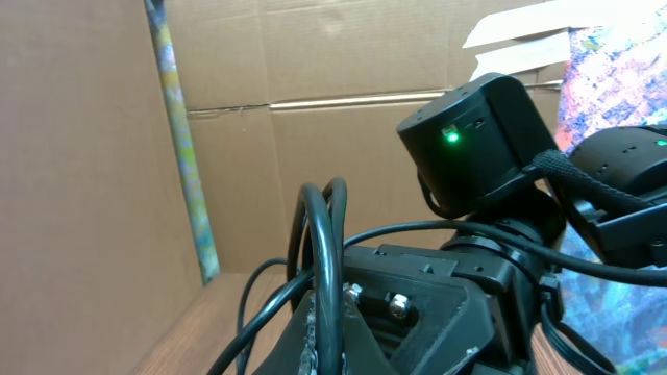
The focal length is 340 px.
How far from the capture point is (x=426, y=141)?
180 mm

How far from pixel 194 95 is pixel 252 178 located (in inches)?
9.25

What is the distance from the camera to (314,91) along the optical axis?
0.735 meters

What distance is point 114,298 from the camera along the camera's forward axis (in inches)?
23.60

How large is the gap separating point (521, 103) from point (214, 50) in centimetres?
72.6

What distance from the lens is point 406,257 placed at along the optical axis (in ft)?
0.437

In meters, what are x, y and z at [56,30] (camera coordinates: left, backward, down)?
(0.416, -0.503, -0.236)

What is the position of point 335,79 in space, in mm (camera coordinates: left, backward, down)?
(-1, -721, -230)

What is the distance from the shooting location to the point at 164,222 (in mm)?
734

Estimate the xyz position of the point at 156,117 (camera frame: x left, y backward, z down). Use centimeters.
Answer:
(37.7, -71.4, -15.0)

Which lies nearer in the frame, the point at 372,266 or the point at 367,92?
the point at 372,266

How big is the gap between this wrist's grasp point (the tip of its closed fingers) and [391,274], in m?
0.032

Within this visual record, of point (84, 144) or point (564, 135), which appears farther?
point (564, 135)

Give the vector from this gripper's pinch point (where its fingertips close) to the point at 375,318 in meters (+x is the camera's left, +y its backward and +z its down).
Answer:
(-0.016, -0.029, 0.014)

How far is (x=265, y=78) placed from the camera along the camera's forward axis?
29.33 inches

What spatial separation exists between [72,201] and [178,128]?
31.3cm

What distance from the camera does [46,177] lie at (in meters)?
0.488

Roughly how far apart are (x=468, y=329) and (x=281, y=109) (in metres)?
0.718

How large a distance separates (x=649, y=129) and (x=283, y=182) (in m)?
0.700

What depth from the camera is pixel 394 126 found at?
2.401 feet

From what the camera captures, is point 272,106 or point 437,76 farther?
point 272,106

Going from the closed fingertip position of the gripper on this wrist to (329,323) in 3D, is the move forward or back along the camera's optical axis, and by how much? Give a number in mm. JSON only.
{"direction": "back", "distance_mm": 25}

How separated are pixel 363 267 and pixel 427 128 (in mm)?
85

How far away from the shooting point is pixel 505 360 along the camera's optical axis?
12.6 centimetres

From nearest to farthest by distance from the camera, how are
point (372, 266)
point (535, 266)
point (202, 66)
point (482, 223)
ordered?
point (372, 266)
point (535, 266)
point (482, 223)
point (202, 66)

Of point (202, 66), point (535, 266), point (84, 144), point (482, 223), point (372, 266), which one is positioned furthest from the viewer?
point (202, 66)

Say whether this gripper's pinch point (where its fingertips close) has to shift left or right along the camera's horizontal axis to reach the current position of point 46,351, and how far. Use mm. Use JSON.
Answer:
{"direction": "left", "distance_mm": 415}
